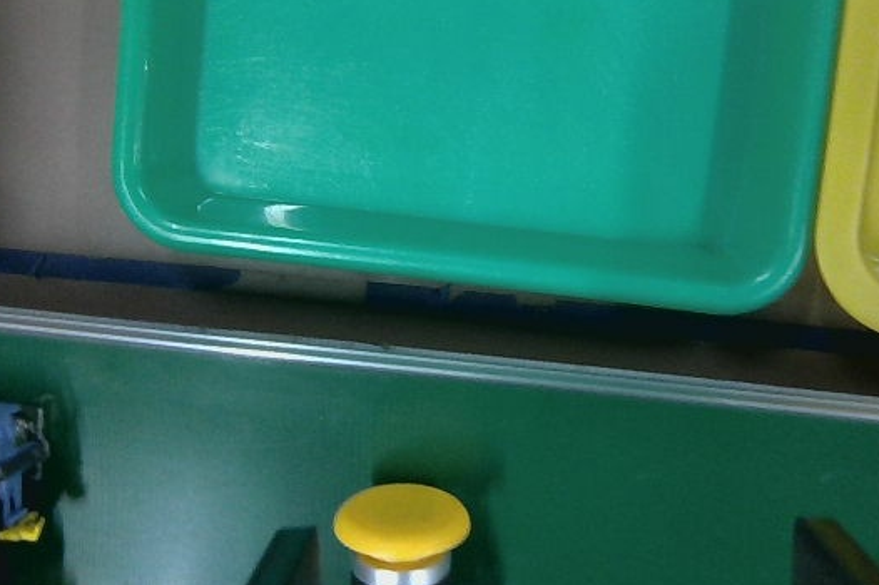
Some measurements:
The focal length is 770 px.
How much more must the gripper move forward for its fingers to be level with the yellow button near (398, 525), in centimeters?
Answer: Around 6.2 cm to go.
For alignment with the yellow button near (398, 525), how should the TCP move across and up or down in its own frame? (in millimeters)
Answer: Go 40 mm to the left and 24 mm down.
